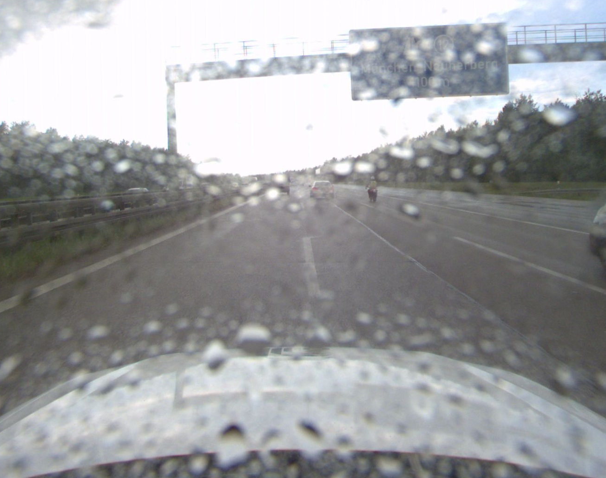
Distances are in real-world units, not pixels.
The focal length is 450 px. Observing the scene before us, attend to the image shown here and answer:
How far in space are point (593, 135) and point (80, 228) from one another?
48.1 metres

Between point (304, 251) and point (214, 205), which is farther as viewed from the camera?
point (214, 205)

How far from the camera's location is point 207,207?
23.0 metres

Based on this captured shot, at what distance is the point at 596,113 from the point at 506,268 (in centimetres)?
4742

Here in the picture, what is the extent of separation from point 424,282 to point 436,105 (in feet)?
58.1

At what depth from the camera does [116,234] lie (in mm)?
11536

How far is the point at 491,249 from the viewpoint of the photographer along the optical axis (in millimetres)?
9946

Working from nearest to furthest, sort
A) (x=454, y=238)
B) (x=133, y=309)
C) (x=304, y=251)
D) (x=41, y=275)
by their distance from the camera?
(x=133, y=309) < (x=41, y=275) < (x=304, y=251) < (x=454, y=238)

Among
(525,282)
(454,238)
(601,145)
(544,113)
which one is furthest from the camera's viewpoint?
(601,145)

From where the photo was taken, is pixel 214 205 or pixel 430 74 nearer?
pixel 430 74

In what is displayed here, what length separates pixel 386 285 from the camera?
6804mm

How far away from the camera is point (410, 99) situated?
2185 cm

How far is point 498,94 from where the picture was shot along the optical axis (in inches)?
862

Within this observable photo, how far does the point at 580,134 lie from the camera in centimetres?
4618

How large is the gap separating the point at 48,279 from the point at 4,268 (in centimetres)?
66

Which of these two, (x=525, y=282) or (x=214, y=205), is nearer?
(x=525, y=282)

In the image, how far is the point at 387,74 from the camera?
21602 millimetres

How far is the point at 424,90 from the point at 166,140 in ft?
43.3

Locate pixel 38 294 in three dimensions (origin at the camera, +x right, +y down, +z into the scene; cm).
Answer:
(-374, 75, 638)

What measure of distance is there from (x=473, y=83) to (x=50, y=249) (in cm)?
2019

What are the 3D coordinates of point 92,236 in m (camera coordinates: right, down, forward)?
(-5.25, -0.10, 11.11)

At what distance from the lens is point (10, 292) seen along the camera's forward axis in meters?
6.58

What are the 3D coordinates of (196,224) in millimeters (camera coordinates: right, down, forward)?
(-3949, -565, 16413)
